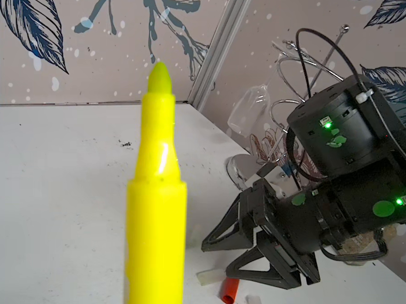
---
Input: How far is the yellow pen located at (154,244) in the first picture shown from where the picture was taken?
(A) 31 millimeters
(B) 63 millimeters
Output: (B) 63 millimeters
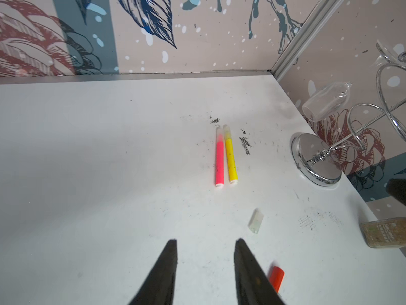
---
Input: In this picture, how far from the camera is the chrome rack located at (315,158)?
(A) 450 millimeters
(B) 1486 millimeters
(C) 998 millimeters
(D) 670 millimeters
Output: (A) 450 millimeters
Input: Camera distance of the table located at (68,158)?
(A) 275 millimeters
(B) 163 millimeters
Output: (A) 275 millimeters
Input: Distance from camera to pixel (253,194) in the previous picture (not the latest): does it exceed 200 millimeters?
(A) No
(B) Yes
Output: (B) Yes
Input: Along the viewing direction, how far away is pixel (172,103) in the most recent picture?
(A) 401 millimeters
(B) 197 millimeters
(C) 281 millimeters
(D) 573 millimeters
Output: (A) 401 millimeters
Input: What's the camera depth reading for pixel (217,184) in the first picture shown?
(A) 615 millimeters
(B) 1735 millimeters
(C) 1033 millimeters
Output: (A) 615 millimeters
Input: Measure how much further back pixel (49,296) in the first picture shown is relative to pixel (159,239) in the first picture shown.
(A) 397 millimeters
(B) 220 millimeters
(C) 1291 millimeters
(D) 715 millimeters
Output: (B) 220 millimeters
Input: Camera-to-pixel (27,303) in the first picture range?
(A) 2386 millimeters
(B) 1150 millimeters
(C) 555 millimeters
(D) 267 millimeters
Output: (D) 267 millimeters
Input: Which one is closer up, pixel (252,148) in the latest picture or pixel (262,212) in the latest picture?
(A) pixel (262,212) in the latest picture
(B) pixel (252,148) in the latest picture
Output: (A) pixel (262,212) in the latest picture
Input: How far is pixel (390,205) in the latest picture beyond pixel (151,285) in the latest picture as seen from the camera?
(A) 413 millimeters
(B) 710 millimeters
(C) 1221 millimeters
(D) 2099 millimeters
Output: (A) 413 millimeters
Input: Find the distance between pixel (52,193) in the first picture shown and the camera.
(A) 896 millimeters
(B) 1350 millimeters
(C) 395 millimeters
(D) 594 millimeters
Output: (C) 395 millimeters
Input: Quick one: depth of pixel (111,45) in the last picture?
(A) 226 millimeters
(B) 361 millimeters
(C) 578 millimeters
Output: (B) 361 millimeters
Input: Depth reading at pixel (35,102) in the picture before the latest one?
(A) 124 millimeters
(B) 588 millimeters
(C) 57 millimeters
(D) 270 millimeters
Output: (B) 588 millimeters
